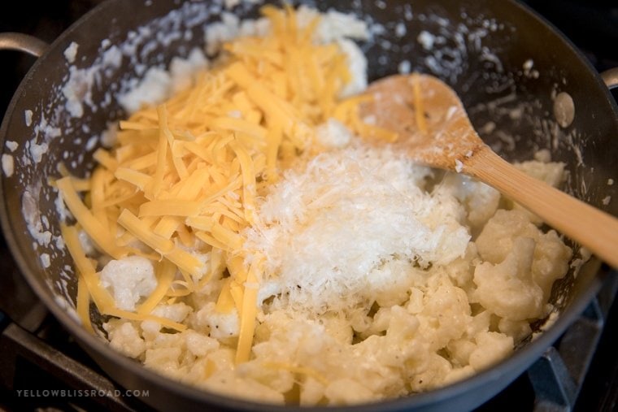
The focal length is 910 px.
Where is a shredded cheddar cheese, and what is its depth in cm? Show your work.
Location: (209, 169)
Edge pixels: (82, 320), (316, 20)
Apparent span = sqrt((316 - 82)^2 + (320 - 20)^2) = 380 px
Actual span: about 17.1 cm
Depth = focal length * actual span / apparent span = 910 * 17.1 / 380 = 41.0 cm
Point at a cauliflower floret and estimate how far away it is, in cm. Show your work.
Location: (543, 248)
Edge pixels: (486, 224), (566, 271)
Apparent span = sqrt((566 - 486)^2 + (271 - 224)^2) = 93 px
Actual span: about 3.9 cm
Depth = focal length * actual span / apparent span = 910 * 3.9 / 93 = 38.2 cm
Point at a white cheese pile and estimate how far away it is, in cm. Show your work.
Location: (352, 228)
Edge pixels: (248, 248), (456, 201)
Apparent span = sqrt((456 - 248)^2 + (248 - 201)^2) = 213 px
Actual span: about 9.1 cm
Depth = focal length * actual span / apparent span = 910 * 9.1 / 213 = 38.9 cm
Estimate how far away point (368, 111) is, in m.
0.47
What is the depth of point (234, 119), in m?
0.42
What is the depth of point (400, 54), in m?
0.49
